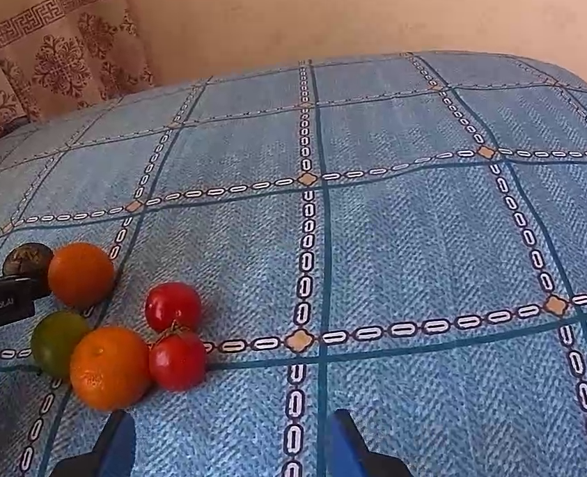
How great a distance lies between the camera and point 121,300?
0.231 m

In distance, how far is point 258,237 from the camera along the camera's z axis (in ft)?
0.836

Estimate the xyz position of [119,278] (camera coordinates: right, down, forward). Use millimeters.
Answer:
(-106, 23, 245)

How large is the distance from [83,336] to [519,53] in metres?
1.206

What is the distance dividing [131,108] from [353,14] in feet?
2.436

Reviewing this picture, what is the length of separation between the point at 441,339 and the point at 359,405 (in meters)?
0.049

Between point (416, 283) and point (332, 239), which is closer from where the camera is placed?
point (416, 283)

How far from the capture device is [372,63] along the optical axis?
46.2 centimetres

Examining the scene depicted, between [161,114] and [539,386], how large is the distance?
41.8cm

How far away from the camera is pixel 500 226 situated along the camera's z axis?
0.748 feet

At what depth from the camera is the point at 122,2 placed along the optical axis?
933 millimetres

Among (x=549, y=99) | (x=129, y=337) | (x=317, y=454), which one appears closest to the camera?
(x=317, y=454)

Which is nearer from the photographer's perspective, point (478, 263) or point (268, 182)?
point (478, 263)

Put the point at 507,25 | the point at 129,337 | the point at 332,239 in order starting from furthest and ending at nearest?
the point at 507,25, the point at 332,239, the point at 129,337

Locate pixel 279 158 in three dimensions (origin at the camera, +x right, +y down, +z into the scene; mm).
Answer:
(-9, -59, 313)

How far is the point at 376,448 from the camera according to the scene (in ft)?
0.486

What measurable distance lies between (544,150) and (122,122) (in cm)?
40.9

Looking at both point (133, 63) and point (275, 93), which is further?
point (133, 63)

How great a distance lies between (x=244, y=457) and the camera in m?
0.152

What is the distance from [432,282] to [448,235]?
3.8 cm

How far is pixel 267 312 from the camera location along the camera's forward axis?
20.9cm

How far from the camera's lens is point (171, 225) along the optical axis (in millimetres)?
278

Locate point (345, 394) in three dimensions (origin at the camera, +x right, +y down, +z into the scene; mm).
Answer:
(23, 63, 168)
